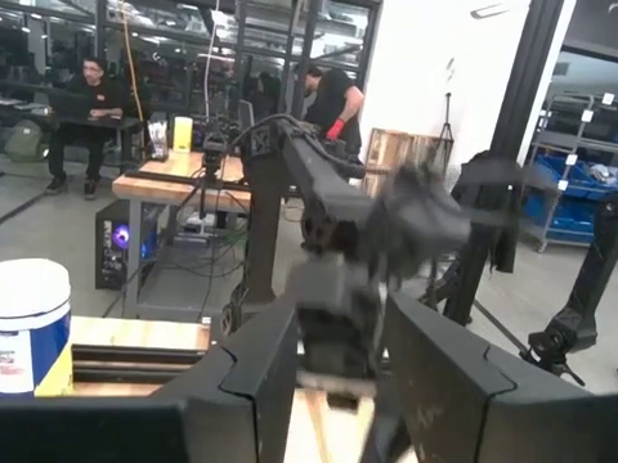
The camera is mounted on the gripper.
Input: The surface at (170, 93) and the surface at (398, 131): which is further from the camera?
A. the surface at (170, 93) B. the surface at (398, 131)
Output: B.
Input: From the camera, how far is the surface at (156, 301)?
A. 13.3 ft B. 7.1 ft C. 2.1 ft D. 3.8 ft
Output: B.
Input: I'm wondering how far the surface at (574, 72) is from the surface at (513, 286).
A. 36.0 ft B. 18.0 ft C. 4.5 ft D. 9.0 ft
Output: D.
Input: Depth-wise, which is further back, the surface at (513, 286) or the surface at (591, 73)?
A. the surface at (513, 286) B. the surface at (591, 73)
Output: B.
